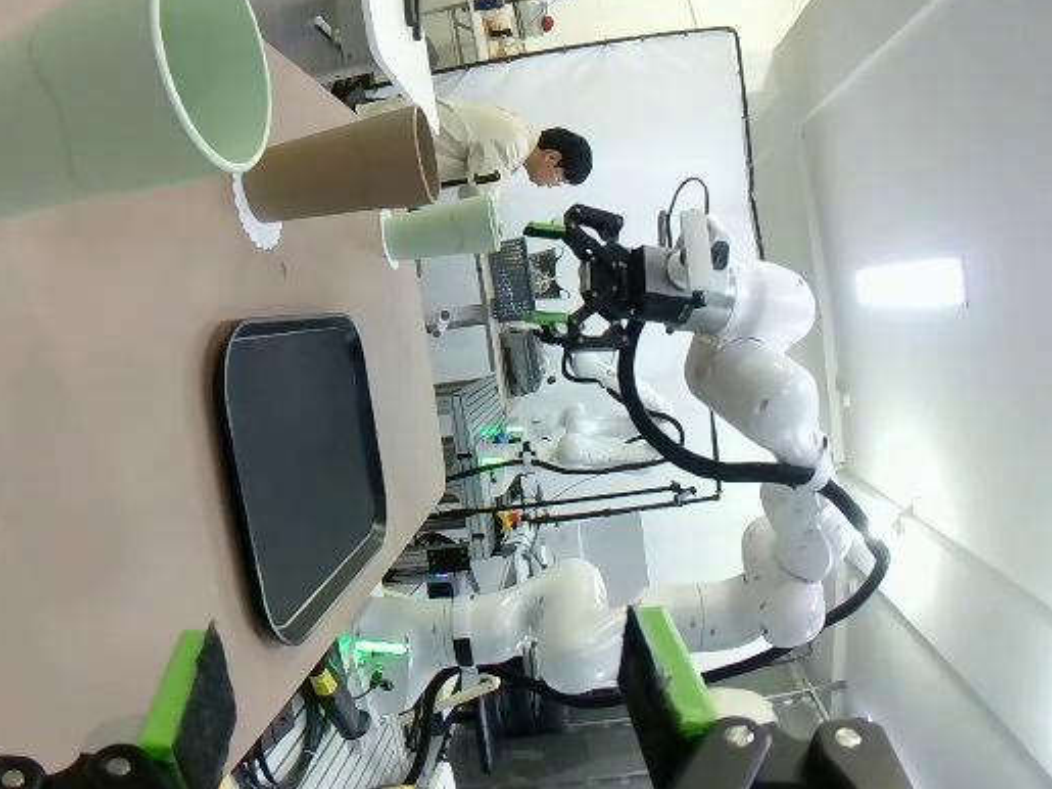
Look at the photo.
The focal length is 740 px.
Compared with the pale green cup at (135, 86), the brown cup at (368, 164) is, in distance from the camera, farther.
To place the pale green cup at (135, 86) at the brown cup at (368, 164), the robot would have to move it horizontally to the right in the image.
